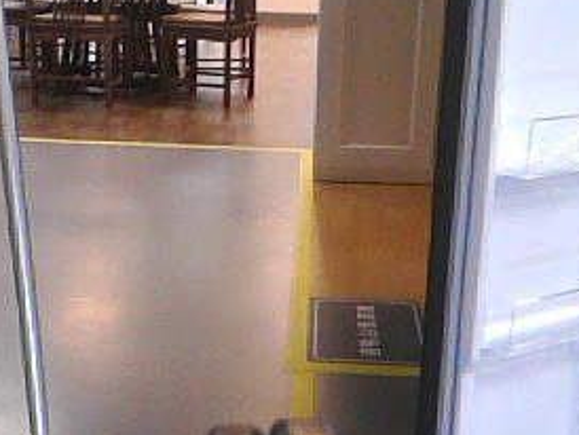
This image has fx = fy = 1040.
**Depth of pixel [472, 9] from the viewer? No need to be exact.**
1.4 m

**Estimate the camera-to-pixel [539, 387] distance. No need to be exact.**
1.7 m

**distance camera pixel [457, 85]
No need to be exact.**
1.5 m

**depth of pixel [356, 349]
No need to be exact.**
2.6 m

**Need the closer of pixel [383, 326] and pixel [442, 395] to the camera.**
pixel [442, 395]

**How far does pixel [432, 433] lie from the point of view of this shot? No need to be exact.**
1.6 m

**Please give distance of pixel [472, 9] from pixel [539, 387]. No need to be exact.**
0.6 m

